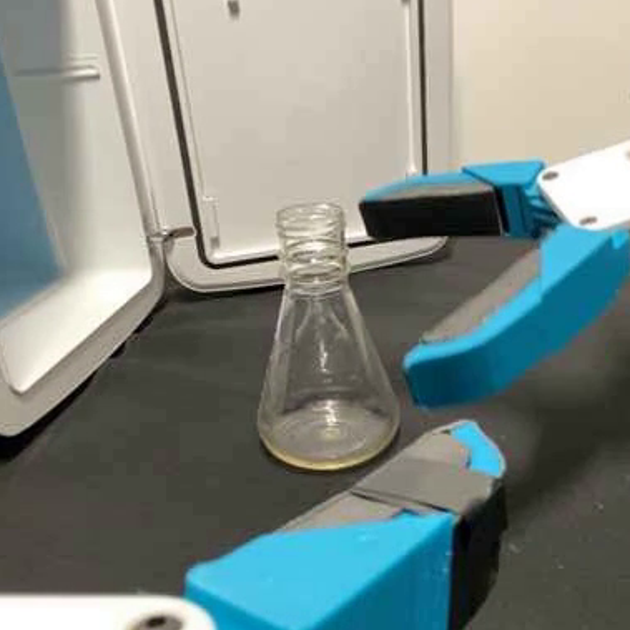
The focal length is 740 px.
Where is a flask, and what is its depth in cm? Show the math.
Pixel: (323, 371)
Edges: (328, 203), (328, 471)
Span in pixels = 471 - 203 = 268 px
Physical span ~ 13.7 cm
Distance = focal length * physical span / span in pixels = 740 * 13.7 / 268 = 37.8 cm
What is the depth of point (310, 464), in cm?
38.8
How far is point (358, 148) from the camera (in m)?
0.65
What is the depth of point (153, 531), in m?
0.36
